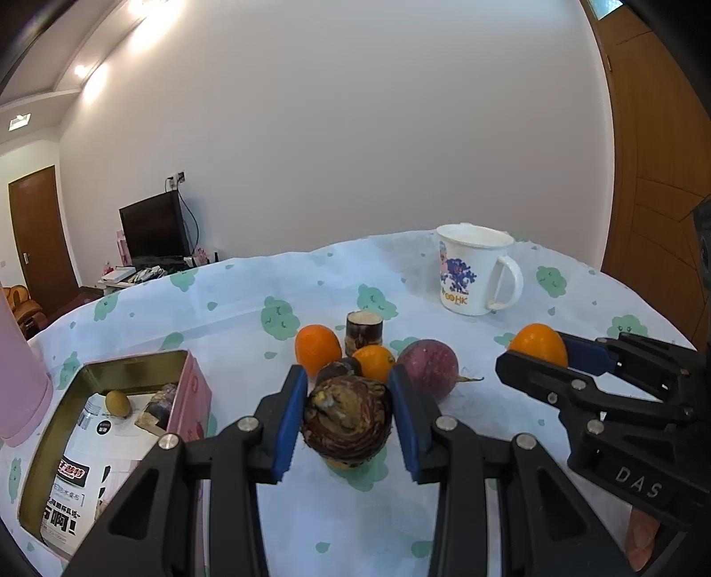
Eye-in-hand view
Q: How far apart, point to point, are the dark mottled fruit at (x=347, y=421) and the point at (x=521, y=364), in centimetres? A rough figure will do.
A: 9
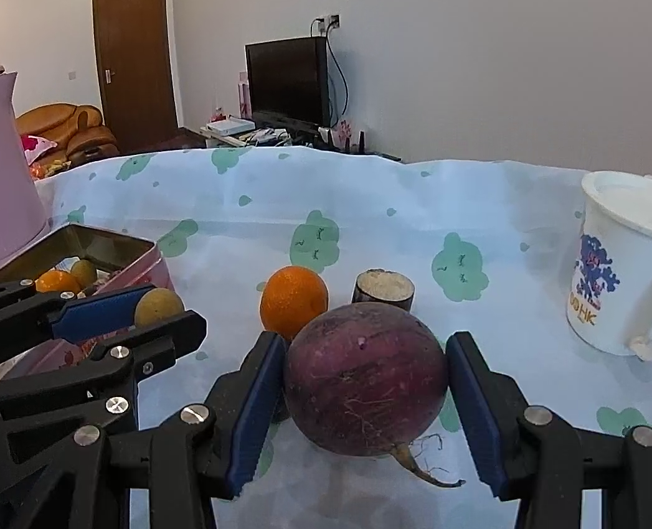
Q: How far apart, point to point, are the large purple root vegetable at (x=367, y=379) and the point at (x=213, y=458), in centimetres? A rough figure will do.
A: 5
